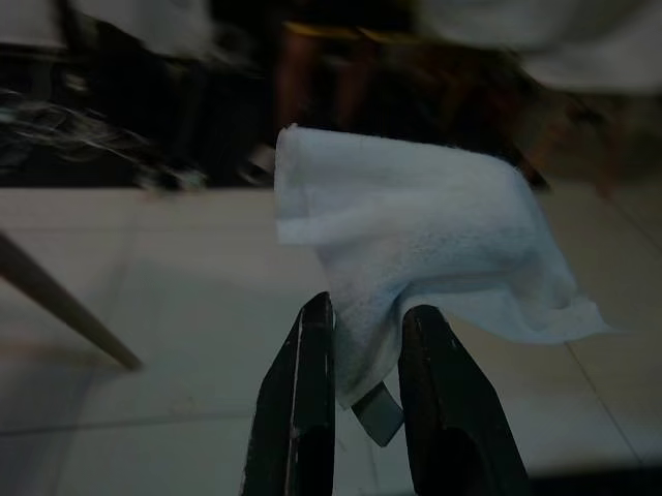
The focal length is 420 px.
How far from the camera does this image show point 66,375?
89.2 cm

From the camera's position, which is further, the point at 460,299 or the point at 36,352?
the point at 36,352

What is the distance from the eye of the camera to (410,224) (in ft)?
0.35

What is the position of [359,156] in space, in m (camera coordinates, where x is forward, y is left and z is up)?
(0.108, -0.007, 0.022)

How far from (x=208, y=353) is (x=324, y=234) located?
90.7cm

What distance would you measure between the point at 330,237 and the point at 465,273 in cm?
3.6

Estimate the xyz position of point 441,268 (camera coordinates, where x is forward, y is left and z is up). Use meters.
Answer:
(0.107, -0.028, -0.007)

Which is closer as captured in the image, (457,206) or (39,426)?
(457,206)

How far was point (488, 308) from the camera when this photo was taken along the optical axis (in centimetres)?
10.7

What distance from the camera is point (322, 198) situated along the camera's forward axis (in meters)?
0.11

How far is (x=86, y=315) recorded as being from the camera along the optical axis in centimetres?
78.9

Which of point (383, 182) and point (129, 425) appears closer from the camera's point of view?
point (383, 182)

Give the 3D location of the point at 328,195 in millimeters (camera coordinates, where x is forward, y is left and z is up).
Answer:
(107, 0, 12)

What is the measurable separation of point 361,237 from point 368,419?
45mm

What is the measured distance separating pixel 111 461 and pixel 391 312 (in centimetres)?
93.1

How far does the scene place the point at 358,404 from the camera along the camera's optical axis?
9.6 centimetres

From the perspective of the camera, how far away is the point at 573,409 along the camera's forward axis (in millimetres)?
888

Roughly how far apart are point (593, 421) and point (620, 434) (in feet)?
0.17

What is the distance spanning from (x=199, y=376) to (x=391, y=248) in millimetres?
894

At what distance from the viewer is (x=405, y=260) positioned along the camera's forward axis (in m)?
0.11

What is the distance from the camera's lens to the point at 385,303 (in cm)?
9.8
